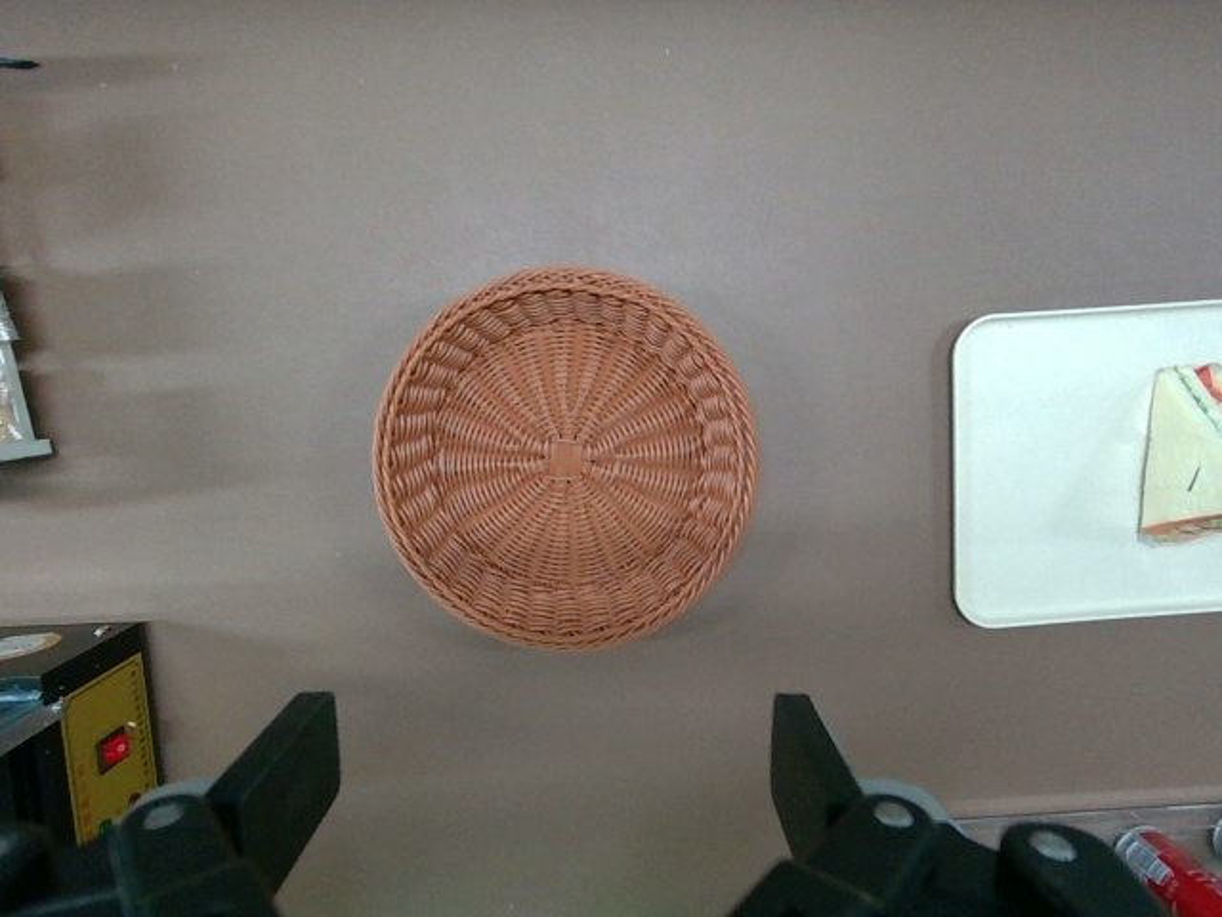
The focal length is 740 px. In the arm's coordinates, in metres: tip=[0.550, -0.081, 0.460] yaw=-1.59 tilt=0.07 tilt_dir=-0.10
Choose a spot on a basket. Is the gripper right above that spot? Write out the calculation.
Basket: at (566, 453)
Spot straight below the gripper: (595, 482)
Offset right in the picture ≈ -0.023 m
Offset up in the picture ≈ 0.024 m
Picture right, in the arm's axes = (cos(yaw), sin(yaw)) = (cos(-1.59), sin(-1.59)) = (-0.019, -1.000)
Picture up, in the arm's axes = (-sin(yaw), cos(yaw)) = (1.000, -0.019)
Move = offset right × picture right + offset up × picture up = -0.023 × (-0.019, -1.000) + 0.024 × (1.000, -0.019) = (0.024, 0.023) m
Target = tip + move = (0.550, -0.081) + (0.024, 0.023) = (0.574, -0.058) m
Length of the move = √(0.024² + 0.023²) = 0.033 m
Lined up (within 0.02 m)? 0.033 ≥ 0.02, so no
